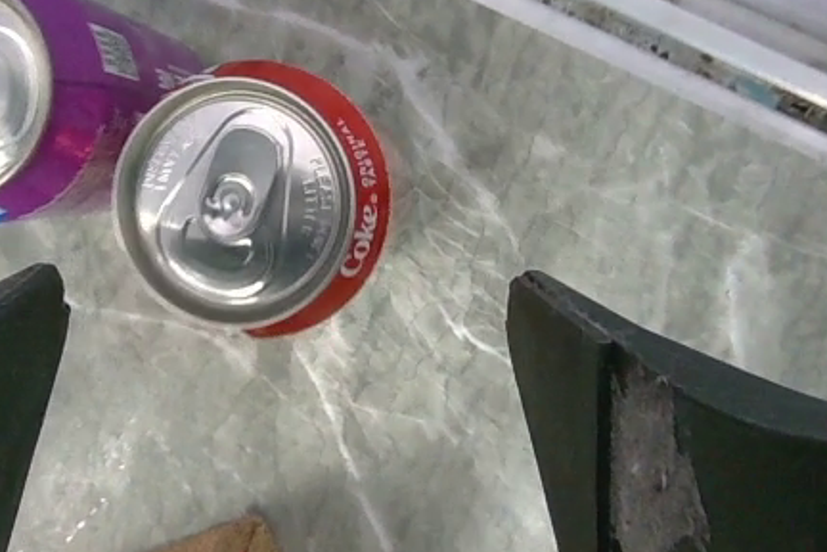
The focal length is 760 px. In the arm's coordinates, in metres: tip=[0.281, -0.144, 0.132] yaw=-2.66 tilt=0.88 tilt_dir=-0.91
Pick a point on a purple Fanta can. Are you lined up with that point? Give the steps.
Purple Fanta can: pixel (0, 91)
Going straight down, the gripper lands at: (310, 270)
Gap right in the image ≈ -0.073 m
Gap up in the image ≈ 0.039 m
Image right, in the arm's axes = (cos(yaw), sin(yaw)) = (cos(-2.66), sin(-2.66)) = (-0.886, -0.463)
Image up, in the arm's axes = (-sin(yaw), cos(yaw)) = (0.463, -0.886)
Move = gap right * image right + gap up * image up = -0.073 * (-0.886, -0.463) + 0.039 * (0.463, -0.886) = (0.083, -0.001) m
Goal = tip + move = (0.281, -0.144) + (0.083, -0.001) = (0.364, -0.145) m
Distance to move = sqrt(0.083^2 + (-0.001)^2) = 0.083 m
Lined up (within 0.02 m)? 0.083 >= 0.02, so no
